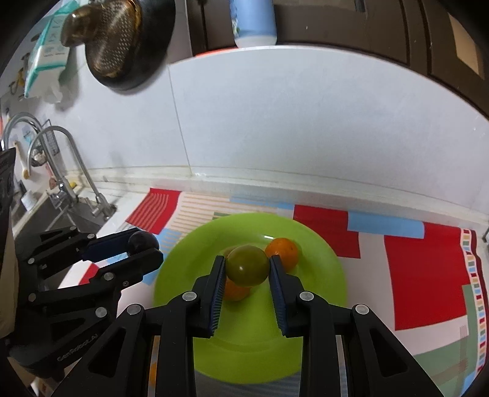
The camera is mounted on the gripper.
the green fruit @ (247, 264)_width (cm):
2.6
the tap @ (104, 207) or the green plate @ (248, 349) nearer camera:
green plate
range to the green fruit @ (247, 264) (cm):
10.5
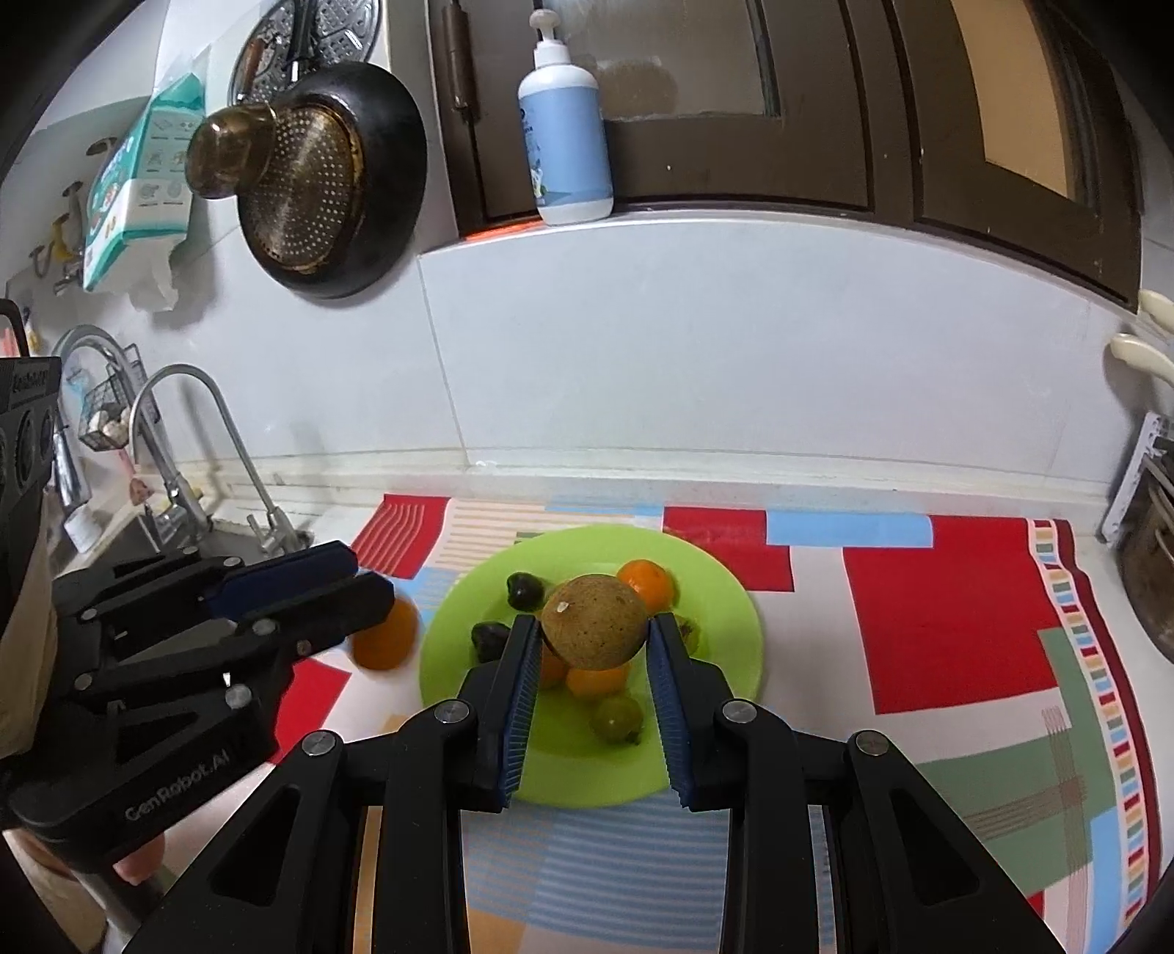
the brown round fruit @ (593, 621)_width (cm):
2.5
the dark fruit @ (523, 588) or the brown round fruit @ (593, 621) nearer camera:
brown round fruit
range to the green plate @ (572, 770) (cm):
20.9
